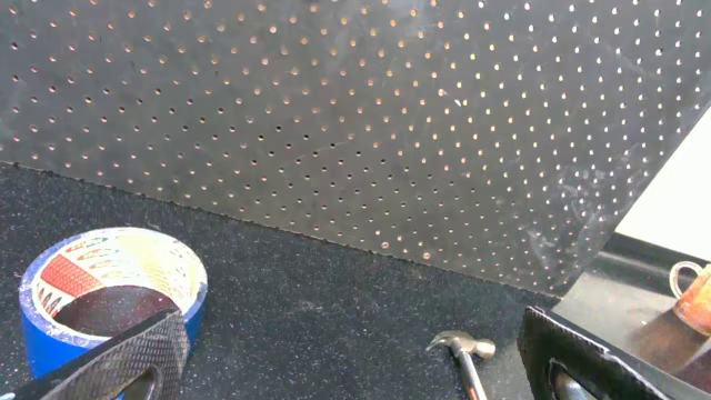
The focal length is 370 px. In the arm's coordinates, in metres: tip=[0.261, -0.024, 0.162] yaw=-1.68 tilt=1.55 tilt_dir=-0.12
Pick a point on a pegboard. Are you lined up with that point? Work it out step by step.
Pegboard: at (442, 133)
Spot straight below the gripper: below the image
Gap right in the image ~ 0.086 m
Gap up in the image ~ 0.259 m
Image right, in the arm's axes = (cos(yaw), sin(yaw)) = (cos(-1.68), sin(-1.68)) = (-0.109, -0.994)
Image up, in the arm's axes = (-sin(yaw), cos(yaw)) = (0.994, -0.109)
Move = gap right * image right + gap up * image up = 0.086 * (-0.109, -0.994) + 0.259 * (0.994, -0.109) = (0.248, -0.114) m
New position = tip + move = (0.261, -0.024) + (0.248, -0.114) = (0.509, -0.138) m
Length of the move = sqrt(0.248**2 + (-0.114)**2) = 0.273 m
Lined up (within 0.02 m)? 0.273 >= 0.02, so no
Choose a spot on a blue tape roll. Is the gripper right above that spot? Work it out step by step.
Blue tape roll: at (56, 343)
Spot straight below the gripper: below the image
Gap right in the image ~ -0.108 m
Gap up in the image ~ 0.041 m
Image right, in the arm's axes = (cos(yaw), sin(yaw)) = (cos(-1.68), sin(-1.68)) = (-0.109, -0.994)
Image up, in the arm's axes = (-sin(yaw), cos(yaw)) = (0.994, -0.109)
Move = gap right * image right + gap up * image up = -0.108 * (-0.109, -0.994) + 0.041 * (0.994, -0.109) = (0.053, 0.103) m
New position = tip + move = (0.261, -0.024) + (0.053, 0.103) = (0.314, 0.079) m
Length of the move = sqrt(0.053**2 + 0.103**2) = 0.116 m
Lined up (within 0.02 m)? 0.116 >= 0.02, so no
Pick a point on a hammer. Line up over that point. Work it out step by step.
Hammer: at (464, 346)
Spot straight below the gripper: below the image
Gap right in the image ~ 0.152 m
Gap up in the image ~ 0.139 m
Image right, in the arm's axes = (cos(yaw), sin(yaw)) = (cos(-1.68), sin(-1.68)) = (-0.109, -0.994)
Image up, in the arm's axes = (-sin(yaw), cos(yaw)) = (0.994, -0.109)
Move = gap right * image right + gap up * image up = 0.152 * (-0.109, -0.994) + 0.139 * (0.994, -0.109) = (0.122, -0.166) m
New position = tip + move = (0.261, -0.024) + (0.122, -0.166) = (0.383, -0.190) m
Length of the move = sqrt(0.122**2 + (-0.166)**2) = 0.206 m
Lined up already (within 0.02 m)? 0.206 >= 0.02, so no
